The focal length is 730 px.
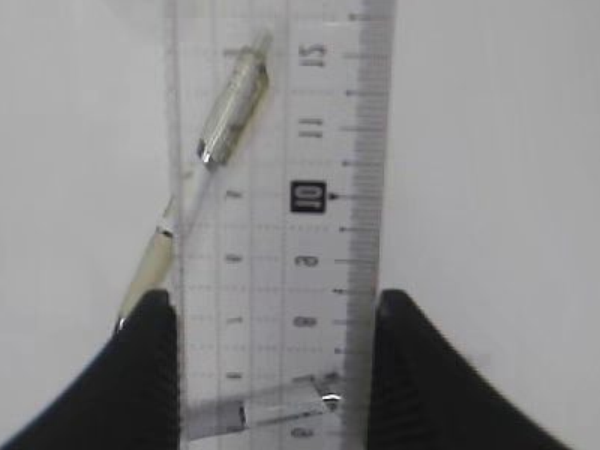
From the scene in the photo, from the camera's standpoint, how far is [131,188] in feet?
1.032

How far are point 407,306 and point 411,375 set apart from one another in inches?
0.76

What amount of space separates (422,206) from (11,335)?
0.184m

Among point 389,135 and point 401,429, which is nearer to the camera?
point 401,429

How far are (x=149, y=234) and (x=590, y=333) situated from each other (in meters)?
0.189

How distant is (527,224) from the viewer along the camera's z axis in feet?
1.032

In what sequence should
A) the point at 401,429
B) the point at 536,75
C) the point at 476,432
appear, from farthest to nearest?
the point at 536,75 → the point at 401,429 → the point at 476,432

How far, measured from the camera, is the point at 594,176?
1.029ft

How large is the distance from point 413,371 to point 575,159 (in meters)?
0.246

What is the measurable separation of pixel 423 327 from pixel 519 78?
0.764 feet

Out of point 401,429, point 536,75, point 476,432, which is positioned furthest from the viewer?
point 536,75

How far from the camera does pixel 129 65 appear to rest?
1.022 feet

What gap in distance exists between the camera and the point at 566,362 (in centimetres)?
31.8

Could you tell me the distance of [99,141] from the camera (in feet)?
1.029

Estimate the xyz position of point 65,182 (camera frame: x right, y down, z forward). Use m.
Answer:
(-0.101, -0.018, 0.315)

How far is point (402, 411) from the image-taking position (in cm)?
10.0

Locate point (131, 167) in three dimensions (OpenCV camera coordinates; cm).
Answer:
(-7.3, -2.5, 31.4)

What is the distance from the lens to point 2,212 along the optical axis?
1.035 ft

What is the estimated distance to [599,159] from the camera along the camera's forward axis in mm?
313

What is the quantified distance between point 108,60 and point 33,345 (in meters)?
0.126

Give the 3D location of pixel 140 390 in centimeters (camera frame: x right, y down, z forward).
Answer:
(-1.9, 2.0, 9.0)

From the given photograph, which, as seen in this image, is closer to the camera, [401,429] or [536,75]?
[401,429]

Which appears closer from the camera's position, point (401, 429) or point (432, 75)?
point (401, 429)
